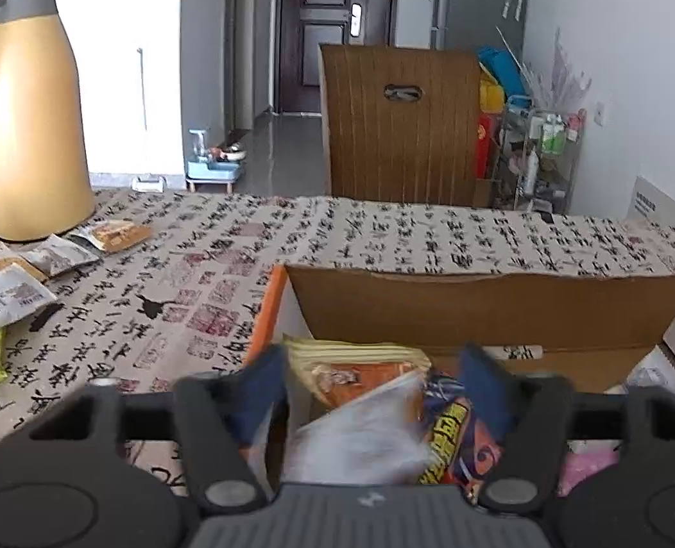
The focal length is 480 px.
Out of the cardboard box at pixel (486, 301) and the yellow thermos jug at pixel (27, 109), closest to the camera is the cardboard box.
The segment joining the yellow thermos jug at pixel (27, 109) and the cardboard box at pixel (486, 301) has a length of 48.2 centimetres.
As the crow flies, the point at (553, 320) to the point at (27, 311) is 40.5 centimetres.
The distance between the lens and the point at (111, 120) is 253.3 centimetres.
As the crow flies, the point at (563, 134) to the point at (213, 143) is 226.5 centimetres.
